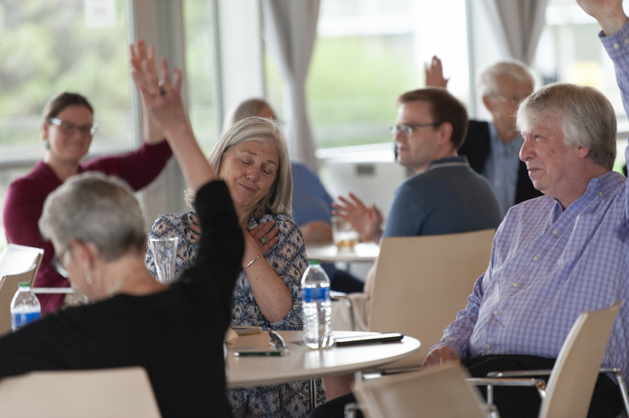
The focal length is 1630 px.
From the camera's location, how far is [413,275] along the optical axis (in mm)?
6398

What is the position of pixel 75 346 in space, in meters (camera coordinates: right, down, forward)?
(-0.43, 0.25, 2.94)

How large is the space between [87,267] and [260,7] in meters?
9.27

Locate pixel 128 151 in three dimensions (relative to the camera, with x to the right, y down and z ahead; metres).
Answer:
(-1.27, -0.39, 11.18)

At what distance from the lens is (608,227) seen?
15.8 ft

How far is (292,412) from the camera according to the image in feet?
16.8

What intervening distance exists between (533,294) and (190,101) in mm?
7213

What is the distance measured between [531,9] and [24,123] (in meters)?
5.84

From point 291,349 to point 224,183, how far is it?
102 centimetres

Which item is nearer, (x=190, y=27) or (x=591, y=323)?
(x=591, y=323)

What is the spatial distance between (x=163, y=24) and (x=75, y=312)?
868cm

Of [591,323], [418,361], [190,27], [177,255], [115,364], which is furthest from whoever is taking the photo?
[190,27]

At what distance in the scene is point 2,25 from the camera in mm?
9695

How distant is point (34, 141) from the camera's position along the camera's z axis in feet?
33.3

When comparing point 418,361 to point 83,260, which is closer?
point 83,260

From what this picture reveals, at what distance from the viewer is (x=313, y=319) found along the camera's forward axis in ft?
15.2

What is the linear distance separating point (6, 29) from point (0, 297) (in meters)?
4.33

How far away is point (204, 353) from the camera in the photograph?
310cm

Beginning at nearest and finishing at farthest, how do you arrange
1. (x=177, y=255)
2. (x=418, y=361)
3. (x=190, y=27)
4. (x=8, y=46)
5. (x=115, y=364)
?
(x=115, y=364) < (x=177, y=255) < (x=418, y=361) < (x=8, y=46) < (x=190, y=27)

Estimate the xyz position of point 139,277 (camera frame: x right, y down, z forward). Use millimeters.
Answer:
(-344, 135, 3217)

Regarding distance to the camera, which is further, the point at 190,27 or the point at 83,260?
the point at 190,27

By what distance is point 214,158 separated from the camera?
5660 mm

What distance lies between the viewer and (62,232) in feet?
10.3
